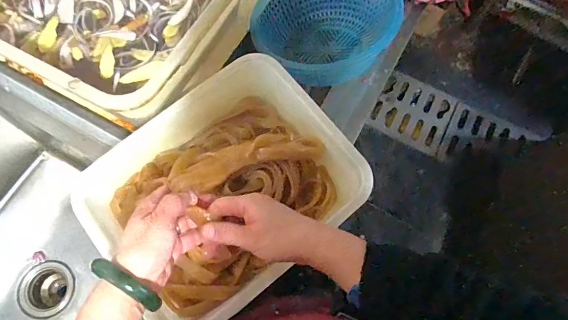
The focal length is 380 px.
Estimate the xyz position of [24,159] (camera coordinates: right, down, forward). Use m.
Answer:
(-0.579, 0.000, 0.817)

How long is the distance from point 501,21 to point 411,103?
50.3 centimetres

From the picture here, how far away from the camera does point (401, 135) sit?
1574 mm

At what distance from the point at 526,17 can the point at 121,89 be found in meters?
1.621

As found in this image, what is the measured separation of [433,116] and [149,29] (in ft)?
4.233

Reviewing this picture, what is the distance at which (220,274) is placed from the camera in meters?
0.502

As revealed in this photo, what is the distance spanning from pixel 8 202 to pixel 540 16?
6.291 ft

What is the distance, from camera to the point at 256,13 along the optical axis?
0.682 metres

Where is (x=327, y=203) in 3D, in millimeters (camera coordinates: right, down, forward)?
(61, 63, 554)

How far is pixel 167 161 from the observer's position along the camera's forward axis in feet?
1.827

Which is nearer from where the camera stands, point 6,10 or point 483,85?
point 6,10

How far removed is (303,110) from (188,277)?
0.274 meters

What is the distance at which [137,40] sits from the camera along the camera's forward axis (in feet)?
1.960

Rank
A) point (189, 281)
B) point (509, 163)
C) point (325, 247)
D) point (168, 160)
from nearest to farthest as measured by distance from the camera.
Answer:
point (325, 247), point (189, 281), point (168, 160), point (509, 163)

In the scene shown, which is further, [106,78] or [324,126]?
[106,78]

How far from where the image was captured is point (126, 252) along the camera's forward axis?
335 mm

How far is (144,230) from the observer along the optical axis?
13.60 inches

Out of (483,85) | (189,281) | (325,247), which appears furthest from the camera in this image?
(483,85)

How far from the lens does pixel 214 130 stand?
58.3cm

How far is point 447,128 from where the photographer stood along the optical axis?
5.152 ft

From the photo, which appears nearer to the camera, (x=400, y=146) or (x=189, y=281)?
(x=189, y=281)

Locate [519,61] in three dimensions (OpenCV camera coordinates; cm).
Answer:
(96.7, -40.3, 163.3)

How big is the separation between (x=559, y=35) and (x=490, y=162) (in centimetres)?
56.4
